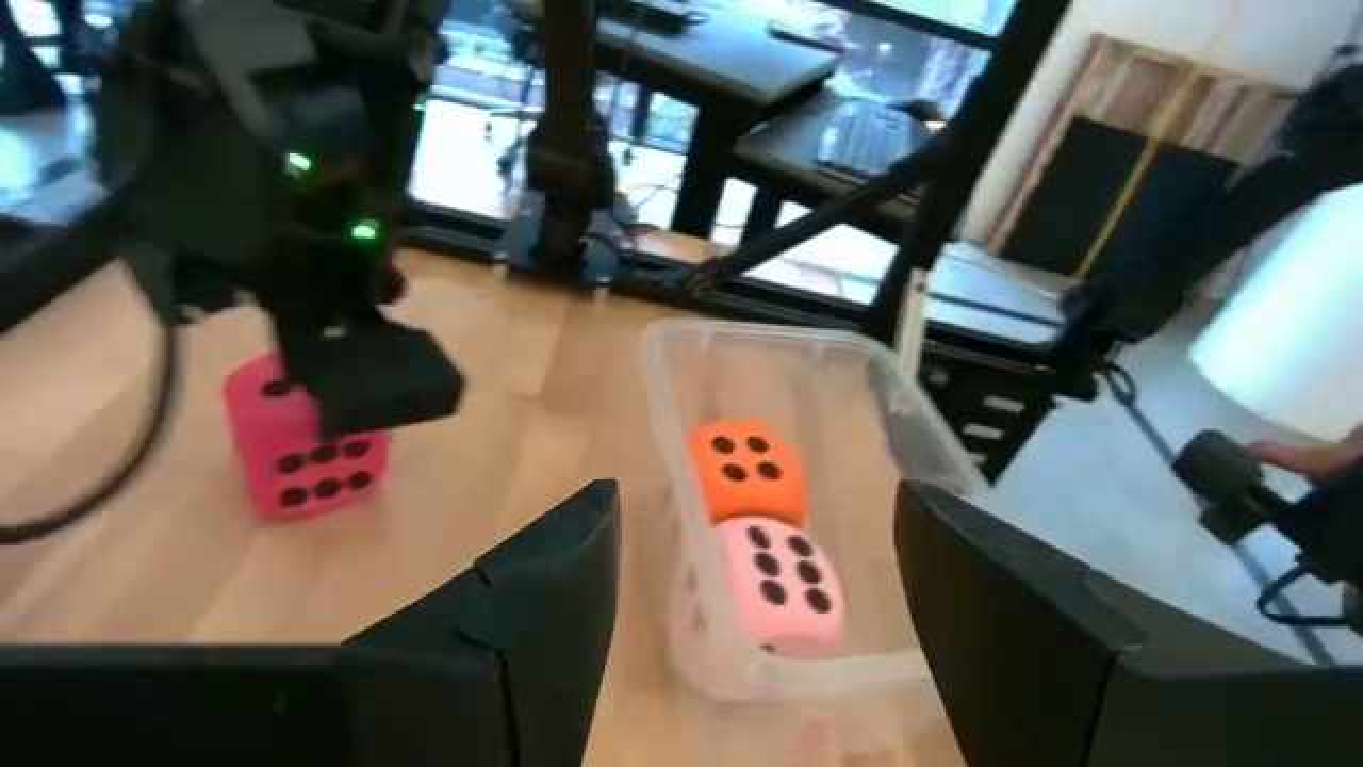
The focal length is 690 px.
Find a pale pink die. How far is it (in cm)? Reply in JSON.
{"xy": [782, 578], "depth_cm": 39.6}
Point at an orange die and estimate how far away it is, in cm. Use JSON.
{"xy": [750, 467], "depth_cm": 46.7}
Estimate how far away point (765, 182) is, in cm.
128.5
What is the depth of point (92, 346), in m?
0.56
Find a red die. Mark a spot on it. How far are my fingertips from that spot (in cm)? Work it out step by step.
Where the fingertips would meet: at (752, 513), depth ~ 11.0 cm
Red die: at (309, 476), depth ~ 44.8 cm
Ahead = object depth - fingertip depth = 44.8 - 11.0 = 33.8 cm
Right of the fingertips ~ -25.7 cm
Down from the fingertips ~ 3.6 cm
Straight-line distance = sqrt(ahead**2 + right**2 + down**2) = sqrt(33.8**2 + (-25.7)**2 + 3.6**2) = 42.6 cm
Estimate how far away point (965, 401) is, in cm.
81.4
